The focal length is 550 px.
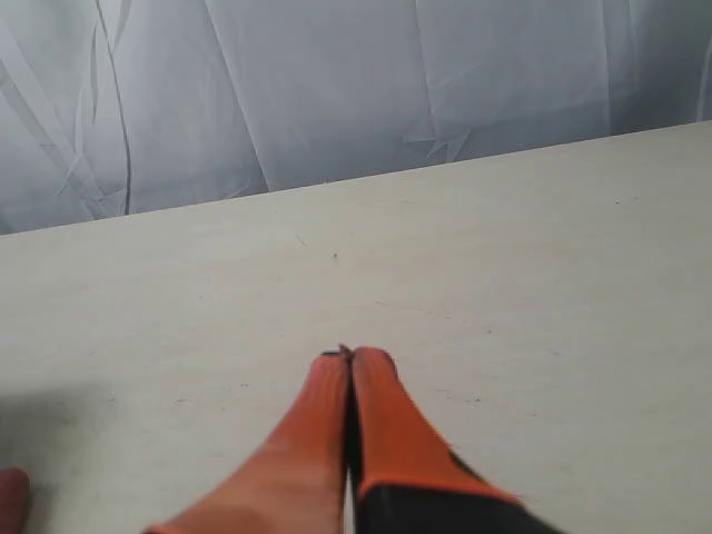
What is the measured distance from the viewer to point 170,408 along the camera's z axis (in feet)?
1.30

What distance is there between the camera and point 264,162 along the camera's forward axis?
29.70 inches

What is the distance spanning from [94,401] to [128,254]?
0.24 m

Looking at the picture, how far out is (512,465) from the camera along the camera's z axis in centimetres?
30.6

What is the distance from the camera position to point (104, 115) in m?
0.74

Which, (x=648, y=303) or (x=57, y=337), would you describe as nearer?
(x=648, y=303)

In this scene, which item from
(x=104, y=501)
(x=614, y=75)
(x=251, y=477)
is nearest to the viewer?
(x=251, y=477)

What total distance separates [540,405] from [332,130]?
0.48 metres

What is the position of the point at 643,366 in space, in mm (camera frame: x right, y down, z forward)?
(182, 77, 348)

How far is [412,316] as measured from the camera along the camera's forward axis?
433 mm

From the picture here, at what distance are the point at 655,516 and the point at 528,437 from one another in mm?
71

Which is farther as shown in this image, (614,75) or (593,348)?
(614,75)

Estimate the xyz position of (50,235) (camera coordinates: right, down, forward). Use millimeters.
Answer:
(-394, -12, 718)

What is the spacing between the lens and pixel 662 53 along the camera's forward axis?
66.0cm

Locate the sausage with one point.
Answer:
(11, 495)

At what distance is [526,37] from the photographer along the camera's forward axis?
0.66 m

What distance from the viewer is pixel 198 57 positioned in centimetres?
68.6

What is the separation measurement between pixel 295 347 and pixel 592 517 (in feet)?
0.76
